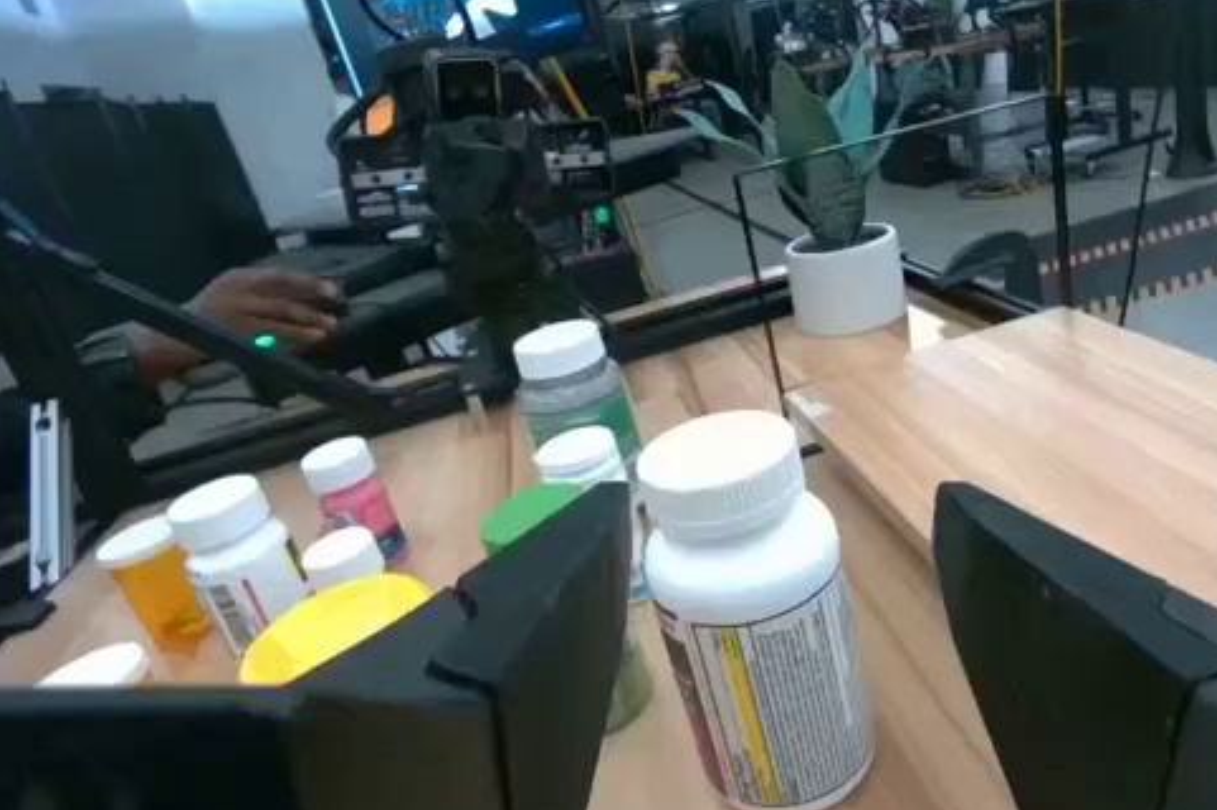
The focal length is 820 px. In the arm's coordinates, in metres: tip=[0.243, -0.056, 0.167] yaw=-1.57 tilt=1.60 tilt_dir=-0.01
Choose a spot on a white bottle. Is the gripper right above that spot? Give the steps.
White bottle: at (740, 560)
Going straight down, the gripper lands: below the picture
Error right in the picture ≈ -0.020 m
Error up in the picture ≈ 0.114 m
Picture right, in the arm's axes = (cos(yaw), sin(yaw)) = (cos(-1.57), sin(-1.57)) = (0.001, -1.000)
Picture up, in the arm's axes = (-sin(yaw), cos(yaw)) = (1.000, 0.001)
Move = error right × picture right + error up × picture up = -0.020 × (0.001, -1.000) + 0.114 × (1.000, 0.001) = (0.114, 0.020) m
New position = tip + move = (0.243, -0.056) + (0.114, 0.020) = (0.357, -0.036) m
Length of the move = √(0.114² + 0.020²) = 0.116 m
Lined up (within 0.02 m)? 0.116 ≥ 0.02, so no
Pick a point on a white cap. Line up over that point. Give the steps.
White cap: at (717, 469)
Going straight down, the gripper lands: below the picture
Error right in the picture ≈ -0.021 m
Error up in the picture ≈ 0.123 m
Picture right, in the arm's axes = (cos(yaw), sin(yaw)) = (cos(-1.57), sin(-1.57)) = (0.001, -1.000)
Picture up, in the arm's axes = (-sin(yaw), cos(yaw)) = (1.000, 0.001)
Move = error right × picture right + error up × picture up = -0.021 × (0.001, -1.000) + 0.123 × (1.000, 0.001) = (0.123, 0.021) m
New position = tip + move = (0.243, -0.056) + (0.123, 0.021) = (0.366, -0.035) m
Length of the move = √(0.123² + 0.021²) = 0.125 m
Lined up before the move (within 0.02 m)? 0.125 ≥ 0.02, so no
